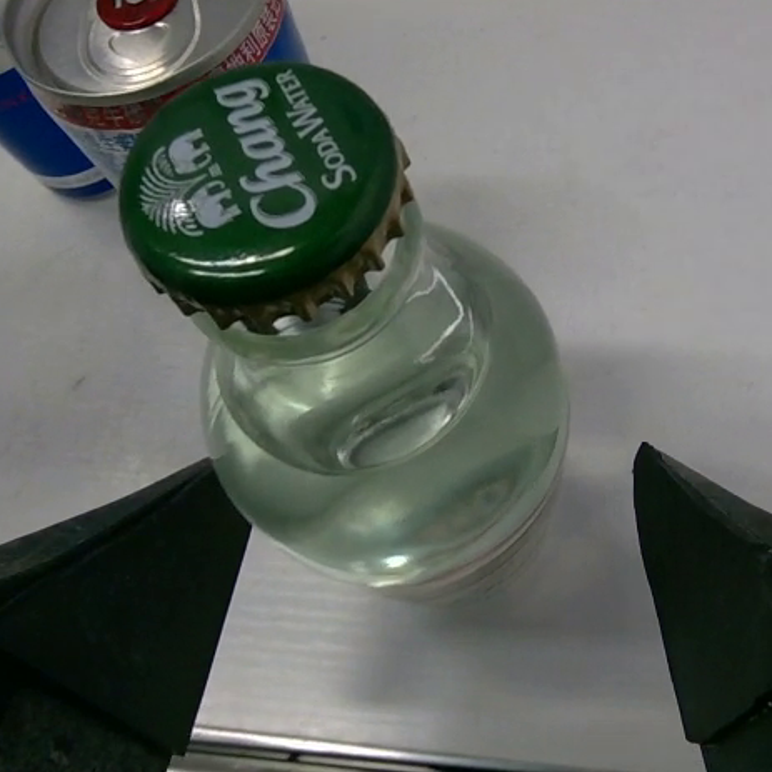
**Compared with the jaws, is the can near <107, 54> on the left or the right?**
left

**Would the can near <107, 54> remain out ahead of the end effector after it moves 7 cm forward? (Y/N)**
N

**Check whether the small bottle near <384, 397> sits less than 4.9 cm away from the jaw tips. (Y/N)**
N

